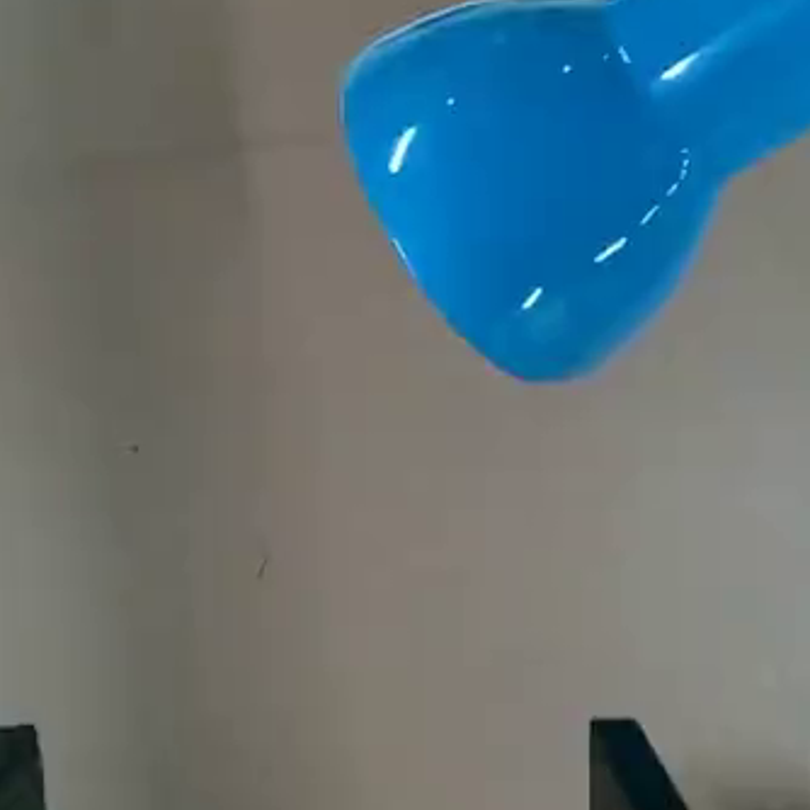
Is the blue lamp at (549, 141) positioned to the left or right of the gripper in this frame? right
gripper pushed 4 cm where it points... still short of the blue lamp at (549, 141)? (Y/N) Y
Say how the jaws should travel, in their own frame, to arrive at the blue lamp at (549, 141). right 4.9 cm / up 10.7 cm / forward 7.8 cm
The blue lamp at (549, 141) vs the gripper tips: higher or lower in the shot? higher
